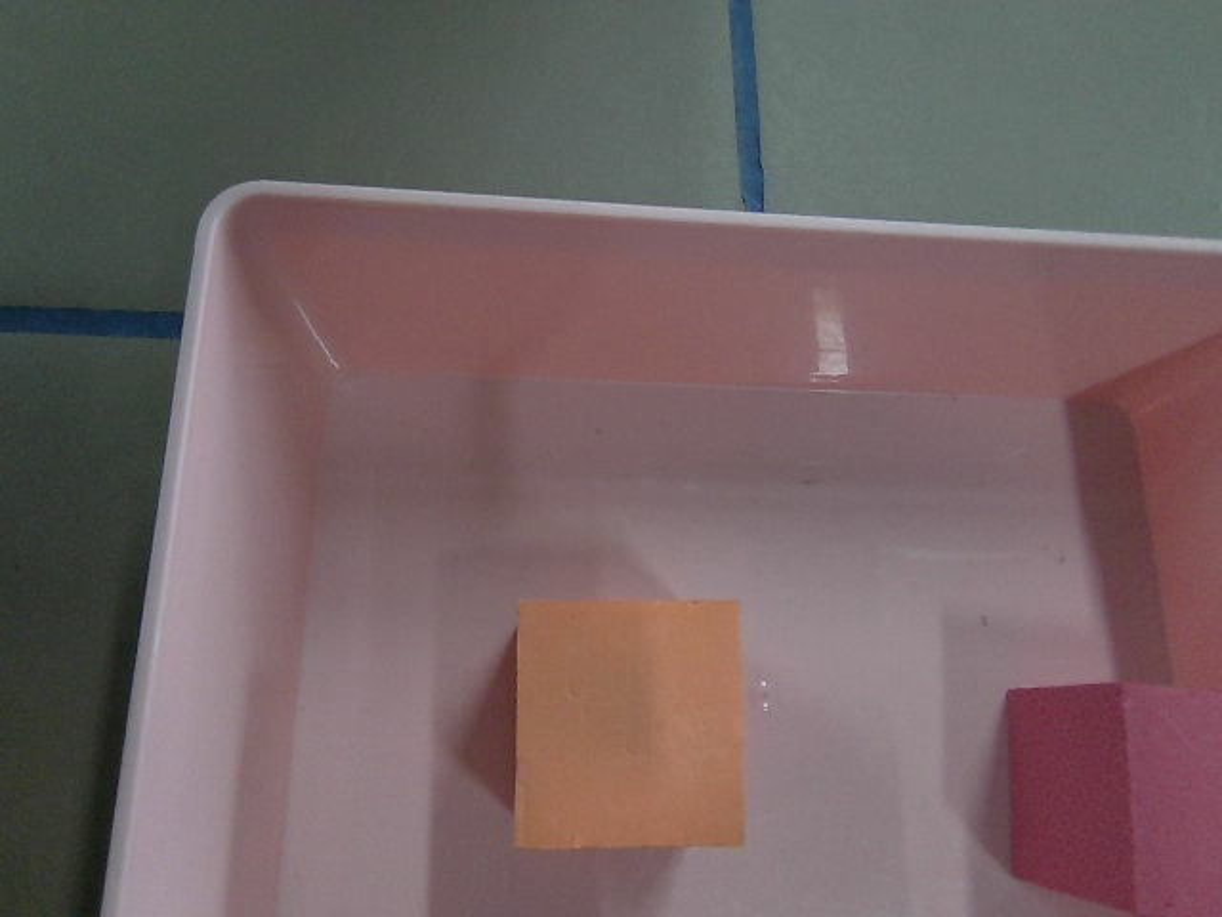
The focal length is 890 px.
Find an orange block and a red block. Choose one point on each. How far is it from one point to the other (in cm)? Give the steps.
Orange block: at (631, 686), depth ≈ 23.7 cm
Red block: at (1114, 763), depth ≈ 25.6 cm
Gap in the image plane ≈ 14.2 cm
Depth gap = 25.6 - 23.7 = 1.9 cm
Straight-line distance = √(gap in the image plane² + depth gap²) = √(14.2² + 1.9²) = 14.3 cm
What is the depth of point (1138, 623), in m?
0.322
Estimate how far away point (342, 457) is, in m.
0.307
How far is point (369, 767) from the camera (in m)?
0.281
